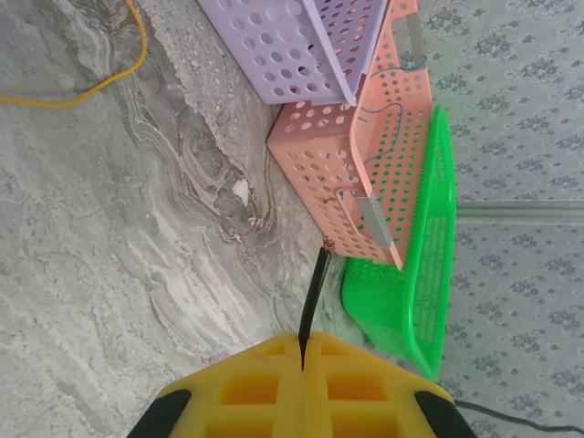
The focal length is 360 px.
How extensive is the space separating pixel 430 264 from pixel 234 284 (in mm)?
466

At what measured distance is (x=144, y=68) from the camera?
20.4cm

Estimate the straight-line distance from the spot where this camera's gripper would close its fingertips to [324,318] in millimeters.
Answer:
338

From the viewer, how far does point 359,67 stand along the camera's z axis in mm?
282

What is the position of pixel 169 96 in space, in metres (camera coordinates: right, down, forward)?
(-0.078, -0.076, 0.219)

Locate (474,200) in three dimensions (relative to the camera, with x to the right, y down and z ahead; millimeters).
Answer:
(437, -47, 872)

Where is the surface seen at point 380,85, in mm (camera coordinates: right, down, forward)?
(126, -200, 530)

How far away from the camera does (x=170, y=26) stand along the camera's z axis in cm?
21.8

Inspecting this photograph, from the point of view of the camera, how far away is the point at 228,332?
0.272 metres

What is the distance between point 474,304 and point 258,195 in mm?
668

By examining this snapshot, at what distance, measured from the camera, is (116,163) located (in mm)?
190

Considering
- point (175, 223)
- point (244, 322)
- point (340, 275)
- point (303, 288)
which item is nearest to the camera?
point (175, 223)

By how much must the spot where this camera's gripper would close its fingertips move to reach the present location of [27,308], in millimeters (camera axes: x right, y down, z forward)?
(-119, 4, 62)

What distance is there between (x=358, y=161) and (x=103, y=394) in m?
0.217

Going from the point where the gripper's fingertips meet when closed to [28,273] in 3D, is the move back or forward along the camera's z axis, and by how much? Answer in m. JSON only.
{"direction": "forward", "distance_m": 0.063}

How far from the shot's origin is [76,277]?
17.3cm

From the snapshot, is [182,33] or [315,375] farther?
[182,33]

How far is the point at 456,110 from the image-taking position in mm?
673

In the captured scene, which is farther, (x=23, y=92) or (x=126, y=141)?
(x=126, y=141)

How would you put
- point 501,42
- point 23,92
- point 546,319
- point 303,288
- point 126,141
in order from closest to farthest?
point 23,92
point 126,141
point 303,288
point 501,42
point 546,319

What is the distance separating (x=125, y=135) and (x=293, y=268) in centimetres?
20.7

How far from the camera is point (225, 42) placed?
0.838ft

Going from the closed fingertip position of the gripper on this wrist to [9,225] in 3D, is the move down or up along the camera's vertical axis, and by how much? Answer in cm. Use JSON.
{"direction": "up", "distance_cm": 3.2}

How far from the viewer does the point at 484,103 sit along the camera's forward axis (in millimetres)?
643

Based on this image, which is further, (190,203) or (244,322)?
(244,322)

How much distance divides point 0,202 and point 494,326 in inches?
32.59

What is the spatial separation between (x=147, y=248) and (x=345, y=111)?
0.171 m
